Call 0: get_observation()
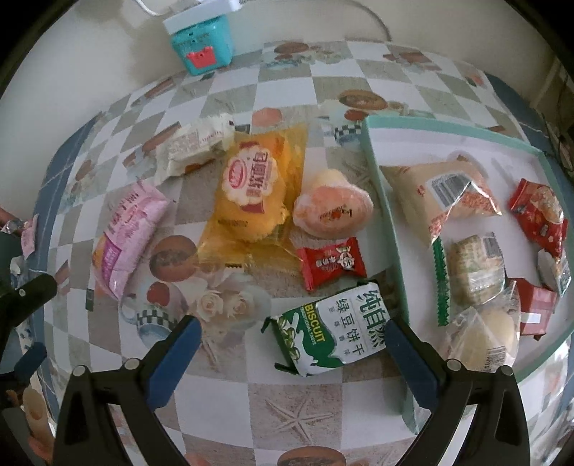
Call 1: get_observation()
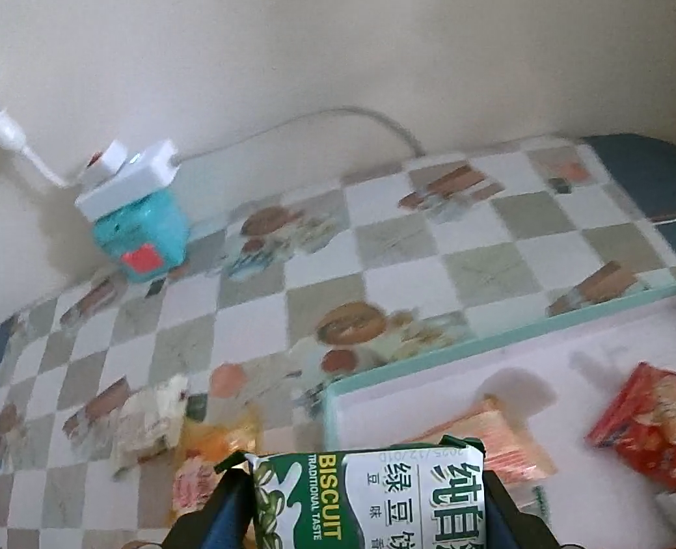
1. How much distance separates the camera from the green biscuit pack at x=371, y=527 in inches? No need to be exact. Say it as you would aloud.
three inches
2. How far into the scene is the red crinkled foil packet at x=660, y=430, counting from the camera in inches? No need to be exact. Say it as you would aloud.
six inches
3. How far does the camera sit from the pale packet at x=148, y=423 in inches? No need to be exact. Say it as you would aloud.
ten inches
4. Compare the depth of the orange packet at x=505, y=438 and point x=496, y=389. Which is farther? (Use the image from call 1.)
point x=496, y=389
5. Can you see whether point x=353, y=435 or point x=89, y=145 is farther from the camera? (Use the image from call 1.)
point x=89, y=145
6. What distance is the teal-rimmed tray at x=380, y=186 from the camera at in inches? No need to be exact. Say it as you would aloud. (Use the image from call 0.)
five inches
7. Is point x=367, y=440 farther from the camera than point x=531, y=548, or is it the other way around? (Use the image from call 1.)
point x=367, y=440
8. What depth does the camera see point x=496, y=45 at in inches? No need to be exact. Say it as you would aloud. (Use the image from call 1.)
fourteen inches
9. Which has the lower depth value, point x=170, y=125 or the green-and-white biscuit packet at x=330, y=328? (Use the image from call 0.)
the green-and-white biscuit packet at x=330, y=328
